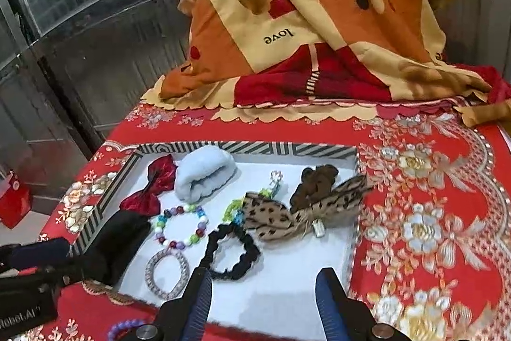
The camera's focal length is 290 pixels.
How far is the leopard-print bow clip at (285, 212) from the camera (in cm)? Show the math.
Physical size ~ 11.6 cm
Opposite edges: (244, 219), (360, 201)
Size in the image = sqrt((360 - 244)**2 + (219 - 201)**2) = 117 px
Distance = focal length * physical size / size in the image = 290 * 11.6 / 117 = 28.8 cm
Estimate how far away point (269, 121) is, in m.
0.46
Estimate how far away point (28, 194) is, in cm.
191.3
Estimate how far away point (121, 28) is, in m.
0.73
